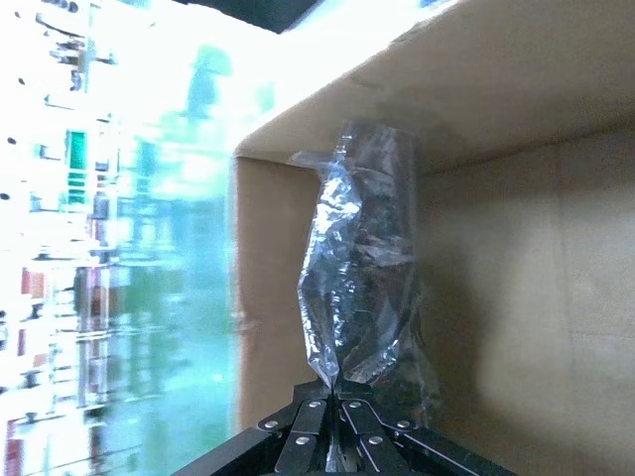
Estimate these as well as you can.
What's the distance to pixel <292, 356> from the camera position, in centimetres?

Around 25.3cm.

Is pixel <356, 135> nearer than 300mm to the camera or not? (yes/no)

Yes.

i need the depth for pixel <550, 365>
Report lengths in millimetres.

Around 235mm.

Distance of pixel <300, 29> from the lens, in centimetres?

Around 47.3cm.

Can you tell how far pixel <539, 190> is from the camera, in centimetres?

Around 24.4cm.

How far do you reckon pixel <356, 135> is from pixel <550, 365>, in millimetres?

Around 182mm.

